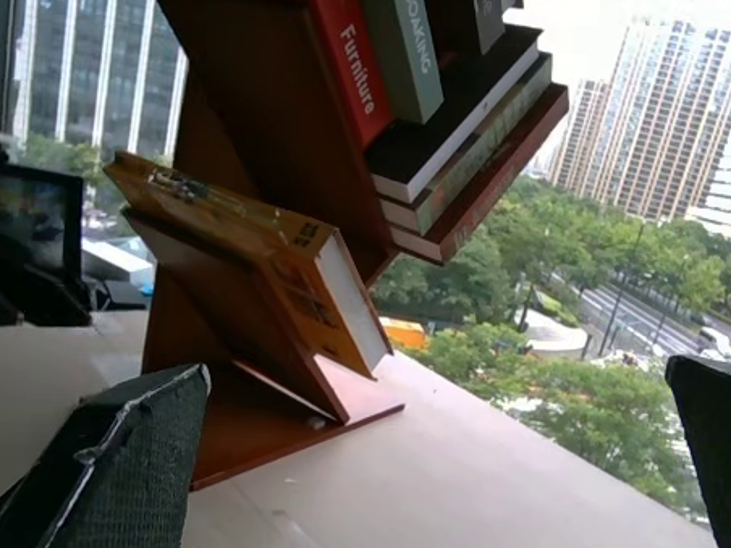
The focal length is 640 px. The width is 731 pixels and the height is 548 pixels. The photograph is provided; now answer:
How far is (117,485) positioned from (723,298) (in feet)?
3.52

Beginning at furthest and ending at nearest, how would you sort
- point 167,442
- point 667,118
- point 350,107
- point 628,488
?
point 667,118, point 628,488, point 350,107, point 167,442

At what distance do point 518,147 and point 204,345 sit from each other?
1.164ft

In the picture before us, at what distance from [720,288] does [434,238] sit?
752 mm

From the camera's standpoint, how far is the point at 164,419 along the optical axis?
0.266 feet

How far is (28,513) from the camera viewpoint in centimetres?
6.1

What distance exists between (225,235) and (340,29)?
154mm

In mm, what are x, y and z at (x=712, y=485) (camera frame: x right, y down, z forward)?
(48, 29, 86)

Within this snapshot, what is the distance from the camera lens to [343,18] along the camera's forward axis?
0.37m

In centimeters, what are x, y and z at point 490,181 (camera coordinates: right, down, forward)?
(8.0, -5.8, 41.3)

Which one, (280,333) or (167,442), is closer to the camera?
(167,442)

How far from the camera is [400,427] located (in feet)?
1.97

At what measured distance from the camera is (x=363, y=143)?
0.41 meters

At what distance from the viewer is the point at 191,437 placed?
0.301 feet

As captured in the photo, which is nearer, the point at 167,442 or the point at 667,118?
the point at 167,442

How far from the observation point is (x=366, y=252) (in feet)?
1.68

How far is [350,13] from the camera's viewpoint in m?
0.37

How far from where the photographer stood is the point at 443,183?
16.21 inches

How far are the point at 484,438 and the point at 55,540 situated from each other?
1.927ft

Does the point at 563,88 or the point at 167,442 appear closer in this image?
the point at 167,442

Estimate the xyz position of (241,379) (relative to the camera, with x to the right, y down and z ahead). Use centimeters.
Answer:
(-12.0, 10.2, 61.9)

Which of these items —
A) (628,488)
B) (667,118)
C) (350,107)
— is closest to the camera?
(350,107)

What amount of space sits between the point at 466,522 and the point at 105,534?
1.428 feet
